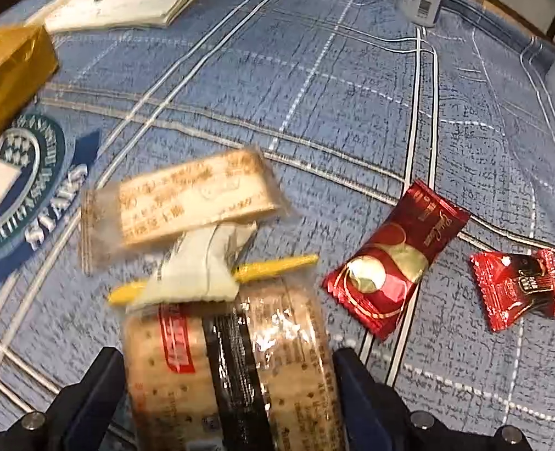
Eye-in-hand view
Relative to the camera, the blue plaid cloth desk at (478, 138) sits at a depth of 7.4 inches.
The distance from the camera to the point at (228, 46) is 8.5 inches.
Along the camera's viewing axis, the point at (366, 315) is 4.9 inches out.
The picture puts the point at (140, 394) at a depth of 3.6 inches.
In this image, the depth of the point at (251, 280) is roughly 4.5 inches.
The distance between the lens and the point at (116, 10) is 9.7 inches.
The point at (328, 22) lies at roughly 9.8 inches from the camera.
The distance between the lens and the point at (39, 250) is 5.2 inches.
